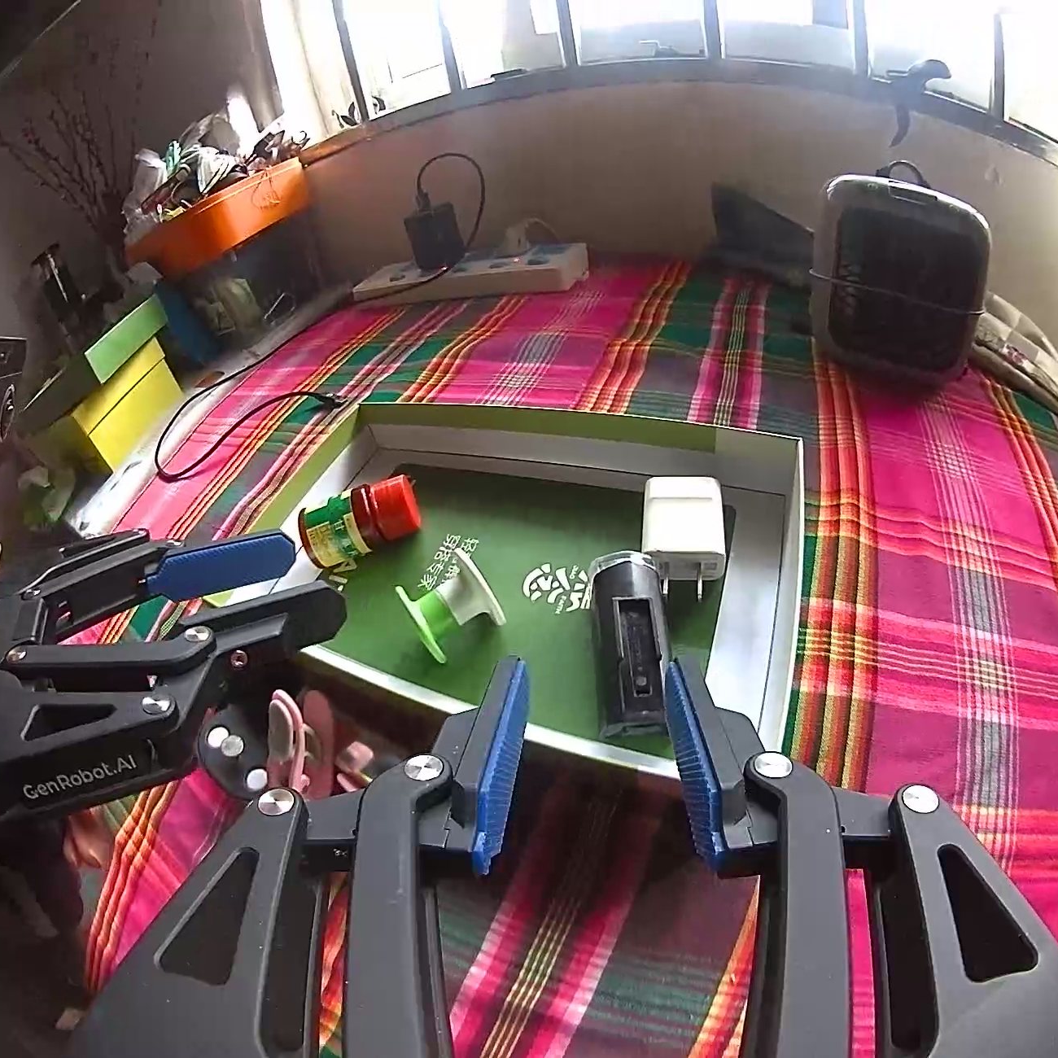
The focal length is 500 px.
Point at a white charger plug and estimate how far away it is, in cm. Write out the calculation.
Pixel: (683, 531)
Endpoints: (642, 536), (725, 538)
Size in pixels = √((725 − 642)² + (538 − 536)²) = 83 px
True size ≈ 3.2 cm
Distance = focal length × true size / size in pixels = 500 × 3.2 / 83 = 19.3 cm
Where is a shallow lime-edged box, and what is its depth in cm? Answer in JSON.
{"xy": [570, 475], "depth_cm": 24.7}
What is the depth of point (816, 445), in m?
0.247
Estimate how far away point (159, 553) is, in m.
0.126
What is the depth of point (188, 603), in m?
0.232
